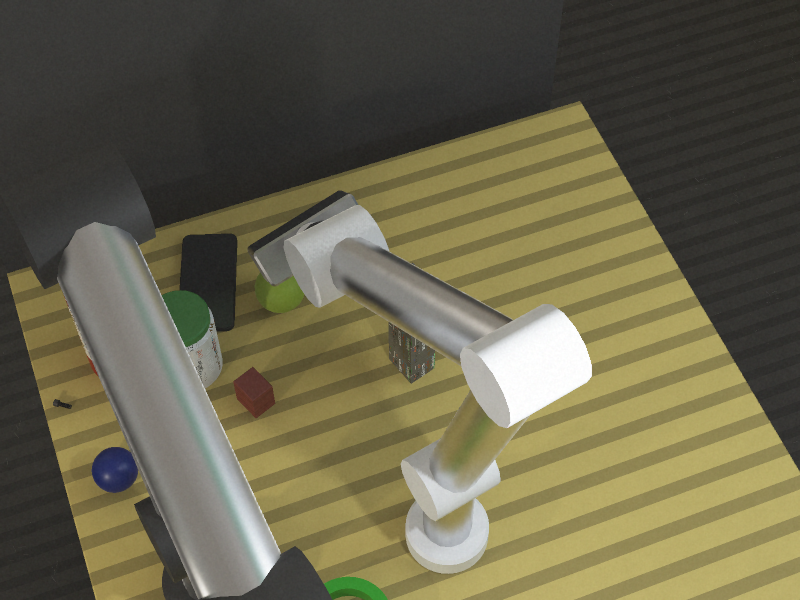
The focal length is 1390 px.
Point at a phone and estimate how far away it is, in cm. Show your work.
Pixel: (211, 274)
Opposite edges: (180, 281), (235, 282)
Apparent size = sqrt((235 - 180)^2 + (282 - 281)^2) = 55 px
Actual size: about 7.5 cm
Distance = focal length * actual size / apparent size = 1390 * 7.5 / 55 = 189.5 cm
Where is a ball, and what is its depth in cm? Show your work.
Pixel: (114, 469)
Opposite edges: (115, 447), (115, 492)
Apparent size = 492 - 447 = 45 px
Actual size: about 5.5 cm
Distance = focal length * actual size / apparent size = 1390 * 5.5 / 45 = 169.9 cm
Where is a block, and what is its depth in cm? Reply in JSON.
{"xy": [254, 392], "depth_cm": 175.6}
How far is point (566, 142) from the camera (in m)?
2.036
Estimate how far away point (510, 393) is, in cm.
114.1
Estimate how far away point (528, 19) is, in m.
2.054
